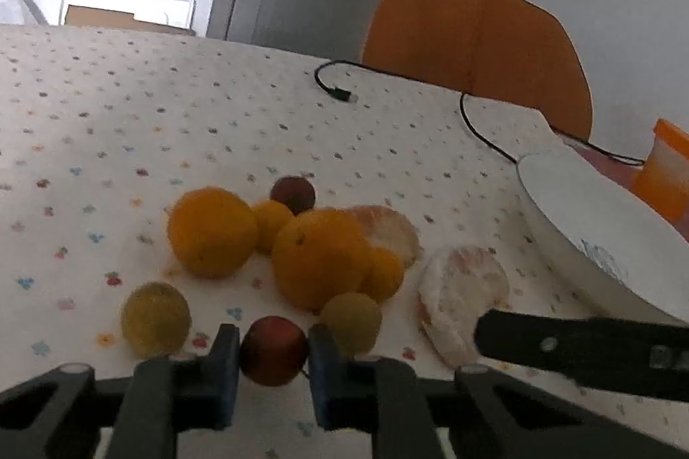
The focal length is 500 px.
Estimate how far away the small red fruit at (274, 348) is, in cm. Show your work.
Real size ≈ 2.1 cm
Endpoints: (262, 385), (285, 318)
Size in the image = √((285 - 262)² + (385 - 318)²) = 71 px
Distance from the camera = focal length × real size / size in the image = 500 × 2.1 / 71 = 14.8 cm
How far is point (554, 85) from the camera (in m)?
0.78
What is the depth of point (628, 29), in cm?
93.2
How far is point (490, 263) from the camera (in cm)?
25.8
